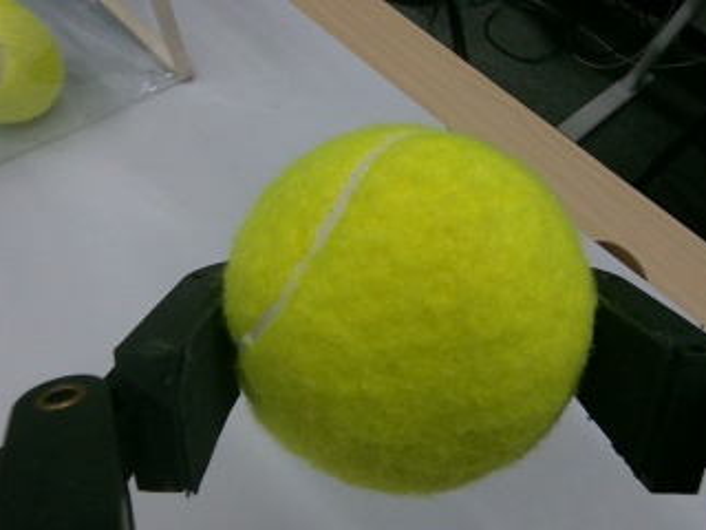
Query: How far away does point (126, 146) sit from the point where this was shot?
Result: Approx. 11 inches
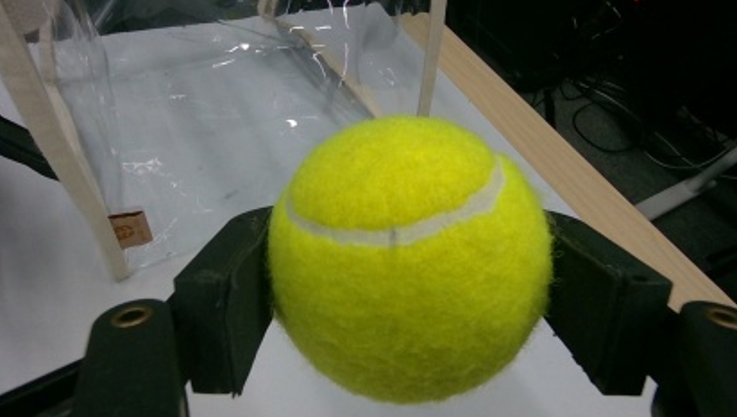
Query: How far away does point (262, 38) sit from the point where this was shot?
Result: Approx. 16 inches
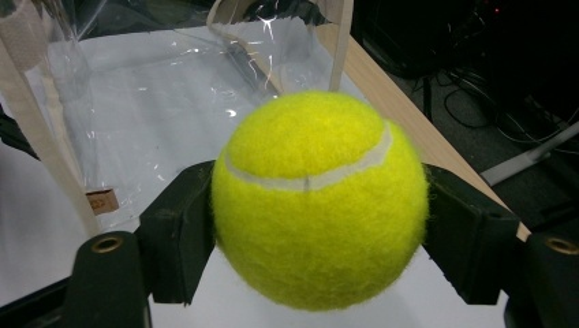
Query: How far away does point (463, 67) sit from the point where this was shot?
Result: Approx. 68 inches
